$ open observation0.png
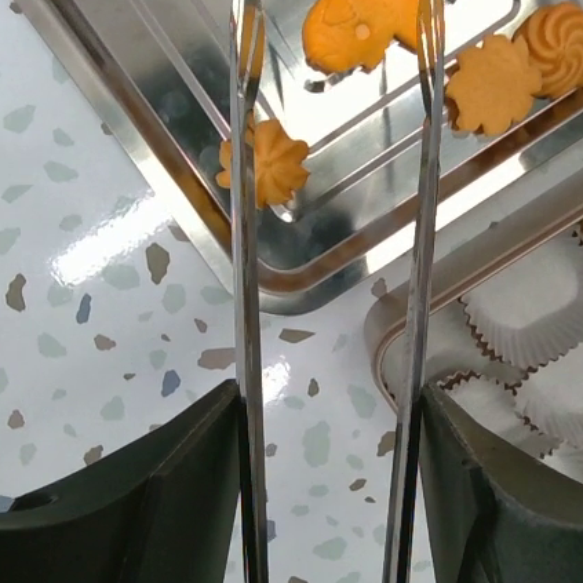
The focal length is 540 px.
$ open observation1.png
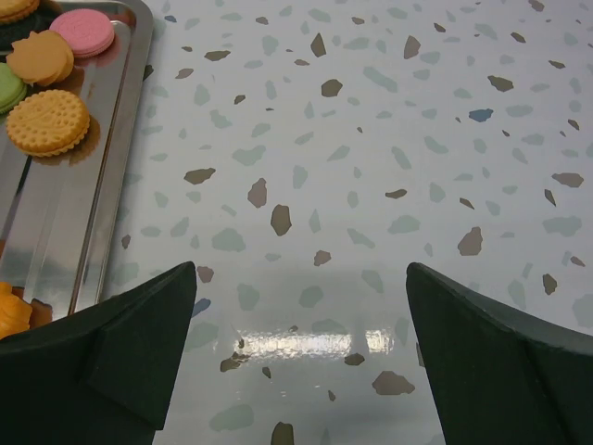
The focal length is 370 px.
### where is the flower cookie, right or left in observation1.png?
left

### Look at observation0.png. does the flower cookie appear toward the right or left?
right

